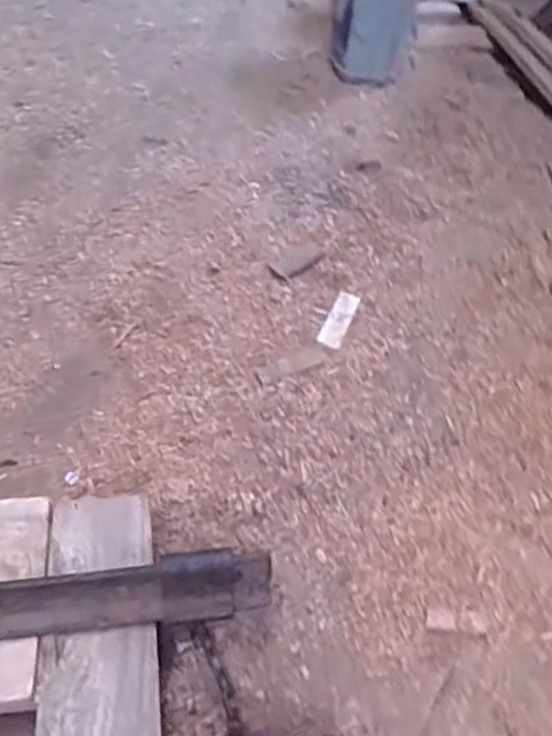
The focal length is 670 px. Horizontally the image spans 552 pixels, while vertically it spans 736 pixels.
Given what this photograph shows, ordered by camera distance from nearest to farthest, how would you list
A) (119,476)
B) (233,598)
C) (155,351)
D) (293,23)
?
(233,598) < (119,476) < (155,351) < (293,23)

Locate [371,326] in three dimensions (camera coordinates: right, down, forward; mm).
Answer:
(107, -46, 755)

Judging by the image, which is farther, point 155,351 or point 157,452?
point 155,351

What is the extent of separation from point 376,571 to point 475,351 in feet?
0.900

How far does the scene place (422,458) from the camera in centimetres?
64.0

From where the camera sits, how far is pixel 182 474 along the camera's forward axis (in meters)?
0.642

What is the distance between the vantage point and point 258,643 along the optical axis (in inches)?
21.13

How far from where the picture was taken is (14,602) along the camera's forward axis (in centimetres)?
46.1

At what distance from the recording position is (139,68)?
1148 mm

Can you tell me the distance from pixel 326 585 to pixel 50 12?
114.5 cm

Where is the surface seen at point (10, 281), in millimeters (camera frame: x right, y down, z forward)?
(-321, -104, 805)

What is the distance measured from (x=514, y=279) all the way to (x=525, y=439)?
9.04 inches

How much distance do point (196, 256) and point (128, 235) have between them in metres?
0.097

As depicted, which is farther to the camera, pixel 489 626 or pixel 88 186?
pixel 88 186

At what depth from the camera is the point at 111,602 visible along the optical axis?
472 mm

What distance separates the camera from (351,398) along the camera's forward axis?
2.277 ft

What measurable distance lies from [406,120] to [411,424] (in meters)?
0.597

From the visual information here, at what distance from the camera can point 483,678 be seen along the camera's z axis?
50.9 cm

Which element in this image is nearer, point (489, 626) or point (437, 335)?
point (489, 626)

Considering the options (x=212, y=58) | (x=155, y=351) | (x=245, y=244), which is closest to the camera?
(x=155, y=351)

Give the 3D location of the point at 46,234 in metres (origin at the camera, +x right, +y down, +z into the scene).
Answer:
(-0.296, -0.173, 0.857)

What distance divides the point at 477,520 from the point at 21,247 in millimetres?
624

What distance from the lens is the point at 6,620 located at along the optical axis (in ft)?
1.505
